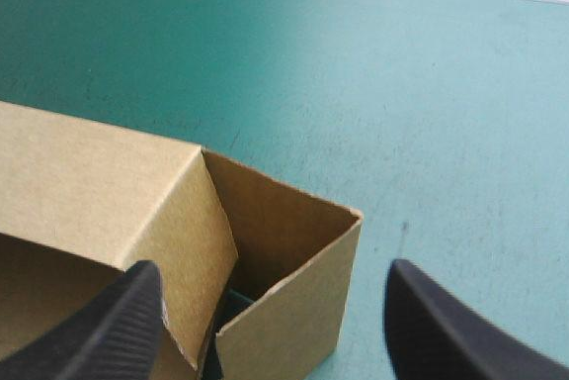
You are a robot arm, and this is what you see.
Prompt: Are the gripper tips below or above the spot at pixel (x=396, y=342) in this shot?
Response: Above

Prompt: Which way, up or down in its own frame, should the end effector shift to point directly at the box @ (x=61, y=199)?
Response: Down

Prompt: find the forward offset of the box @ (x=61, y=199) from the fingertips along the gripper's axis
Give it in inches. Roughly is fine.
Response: 6 in

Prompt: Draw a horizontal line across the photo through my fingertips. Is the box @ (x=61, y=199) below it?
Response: No

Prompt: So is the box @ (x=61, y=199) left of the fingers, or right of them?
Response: Left

